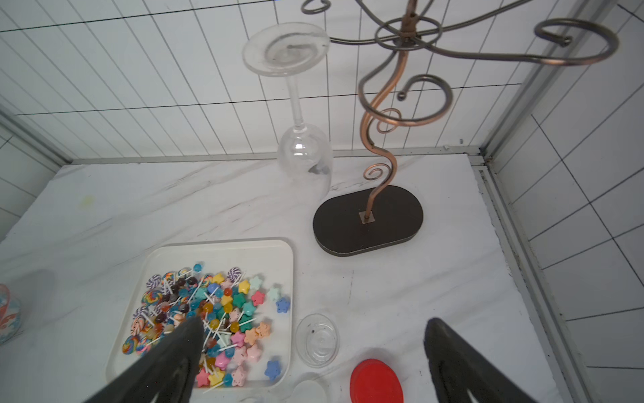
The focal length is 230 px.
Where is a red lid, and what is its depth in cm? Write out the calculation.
Location: (376, 382)
Opposite edges: (350, 380), (399, 380)
Apparent size = 399 − 350 = 49 px
Physical size ≈ 6.7 cm
Depth = focal length × physical size / apparent size = 230 × 6.7 / 49 = 31.4 cm
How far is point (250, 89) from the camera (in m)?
0.468
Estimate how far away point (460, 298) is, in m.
0.373
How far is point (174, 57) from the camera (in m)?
0.427
